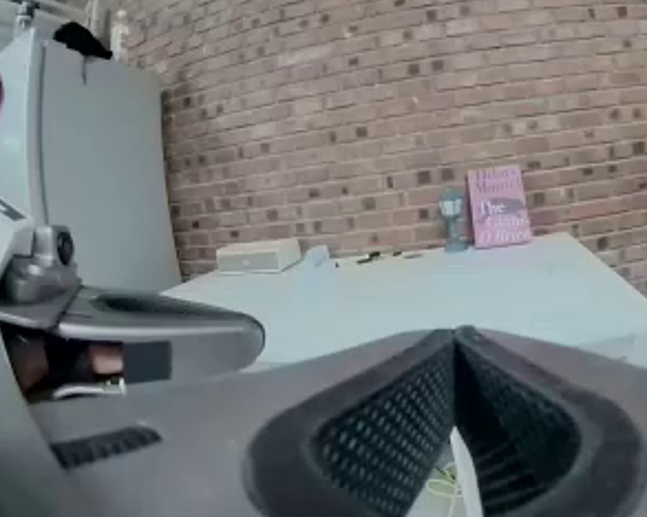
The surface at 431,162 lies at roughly 95 cm from the camera.
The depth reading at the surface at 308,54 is 102 cm.
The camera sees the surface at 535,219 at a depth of 87 cm.
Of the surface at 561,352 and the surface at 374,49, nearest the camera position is the surface at 561,352.
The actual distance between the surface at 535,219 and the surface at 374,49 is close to 76 cm.
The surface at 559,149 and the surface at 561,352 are 98 cm apart.
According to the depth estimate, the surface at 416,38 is 86 cm from the camera.
